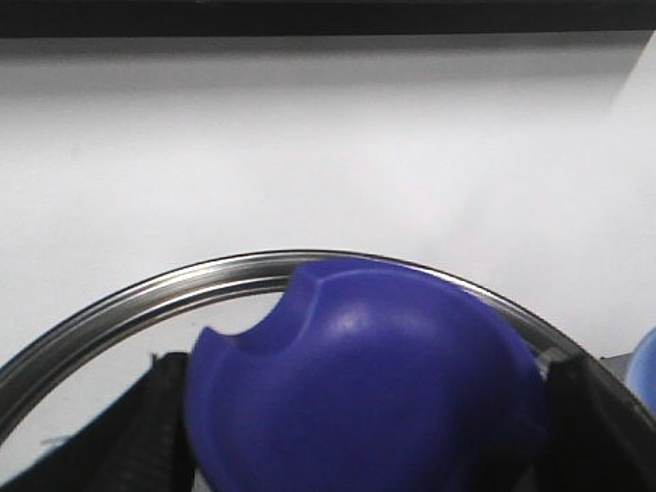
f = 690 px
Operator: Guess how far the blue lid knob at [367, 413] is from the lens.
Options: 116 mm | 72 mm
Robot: 116 mm
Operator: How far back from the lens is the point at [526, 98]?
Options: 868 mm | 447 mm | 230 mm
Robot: 447 mm
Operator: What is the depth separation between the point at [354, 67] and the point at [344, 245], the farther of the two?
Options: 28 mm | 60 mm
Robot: 60 mm
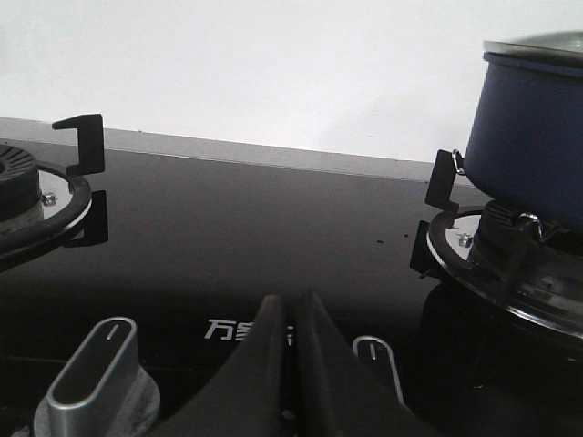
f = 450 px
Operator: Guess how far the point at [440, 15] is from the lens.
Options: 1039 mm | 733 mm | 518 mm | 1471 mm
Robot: 518 mm
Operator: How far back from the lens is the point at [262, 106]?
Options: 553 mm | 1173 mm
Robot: 553 mm
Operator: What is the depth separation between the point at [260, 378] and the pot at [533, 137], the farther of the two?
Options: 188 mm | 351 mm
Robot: 188 mm
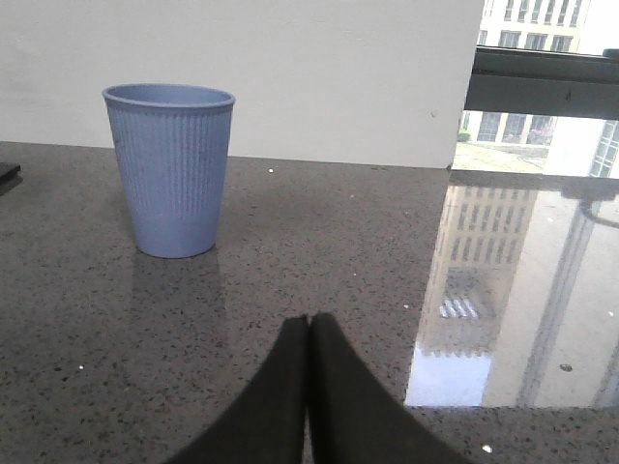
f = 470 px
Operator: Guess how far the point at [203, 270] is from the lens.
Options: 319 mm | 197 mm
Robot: 319 mm
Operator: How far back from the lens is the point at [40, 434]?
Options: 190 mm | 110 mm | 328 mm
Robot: 190 mm
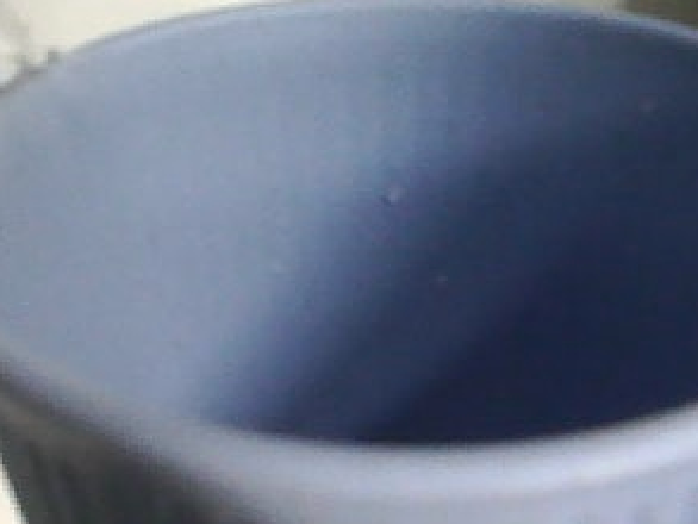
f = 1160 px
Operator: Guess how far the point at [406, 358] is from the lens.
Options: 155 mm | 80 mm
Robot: 155 mm
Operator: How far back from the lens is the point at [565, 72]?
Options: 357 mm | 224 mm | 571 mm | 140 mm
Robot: 140 mm
